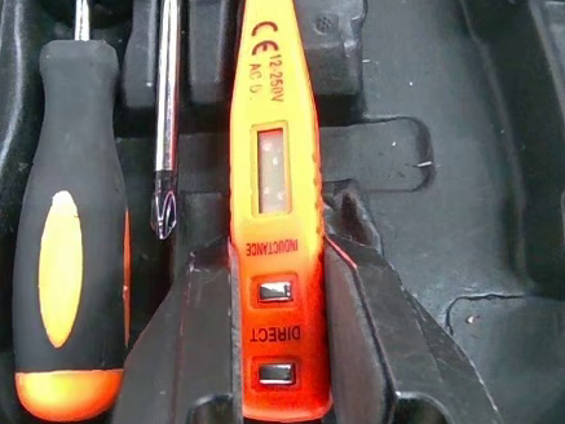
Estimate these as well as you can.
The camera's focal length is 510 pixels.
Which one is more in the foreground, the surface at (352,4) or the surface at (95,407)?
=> The surface at (95,407)
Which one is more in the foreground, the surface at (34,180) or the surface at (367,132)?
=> The surface at (34,180)
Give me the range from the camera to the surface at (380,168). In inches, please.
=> 4.9 in
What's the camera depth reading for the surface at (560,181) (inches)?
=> 4.4 in
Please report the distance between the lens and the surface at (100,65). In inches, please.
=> 4.5 in
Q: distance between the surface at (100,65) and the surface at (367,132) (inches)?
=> 2.5 in
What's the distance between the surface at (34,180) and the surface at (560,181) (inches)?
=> 4.3 in
